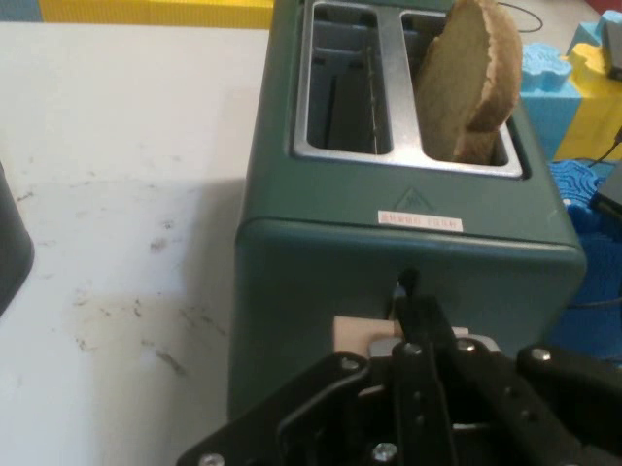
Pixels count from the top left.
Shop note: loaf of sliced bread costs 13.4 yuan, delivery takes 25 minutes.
Would you say the toast at (472,82) sits under 40 cm away from the camera?
yes
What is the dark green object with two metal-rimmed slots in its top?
A toaster
What distance separates the toast at (472,82) from the table at (127,243)?
24.7 cm
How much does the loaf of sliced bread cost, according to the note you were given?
The loaf of sliced bread costs 13.4 yuan.
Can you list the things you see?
I can see a green toaster, a slice of bread, a white table, some blue and yellow blocks, and a black gripper.
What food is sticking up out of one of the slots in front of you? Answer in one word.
Bread
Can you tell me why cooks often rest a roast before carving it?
To keep the juices in
